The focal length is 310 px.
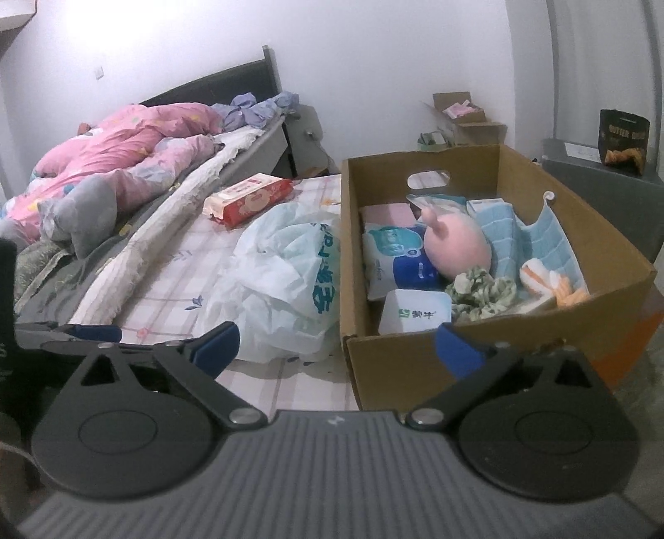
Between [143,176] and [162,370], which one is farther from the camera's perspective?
[143,176]

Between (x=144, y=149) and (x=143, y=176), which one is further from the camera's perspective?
(x=144, y=149)

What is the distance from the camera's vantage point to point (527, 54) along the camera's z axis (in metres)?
1.09

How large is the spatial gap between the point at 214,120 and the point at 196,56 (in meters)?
0.71

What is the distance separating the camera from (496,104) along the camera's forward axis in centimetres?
144.6

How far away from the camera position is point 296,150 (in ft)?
6.78

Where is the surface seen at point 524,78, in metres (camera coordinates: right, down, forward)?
(0.931, -0.901, 1.167)

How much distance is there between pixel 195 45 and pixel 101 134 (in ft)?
3.21

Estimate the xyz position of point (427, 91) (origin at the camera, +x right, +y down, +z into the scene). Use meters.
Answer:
(0.572, -1.081, 1.763)

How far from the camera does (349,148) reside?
2.04 m

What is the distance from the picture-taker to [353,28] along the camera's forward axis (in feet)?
5.12

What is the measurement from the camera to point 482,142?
1553mm

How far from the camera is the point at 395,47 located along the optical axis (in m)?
1.61

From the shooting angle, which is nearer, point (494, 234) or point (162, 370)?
point (162, 370)

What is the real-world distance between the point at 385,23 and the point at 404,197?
1.70 meters

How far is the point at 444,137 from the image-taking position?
1782 millimetres

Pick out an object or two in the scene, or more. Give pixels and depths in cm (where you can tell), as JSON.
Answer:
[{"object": "cardboard box", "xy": [518, 344]}, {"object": "pink plush toy", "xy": [456, 245], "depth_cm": 32.2}]

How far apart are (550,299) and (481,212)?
172mm
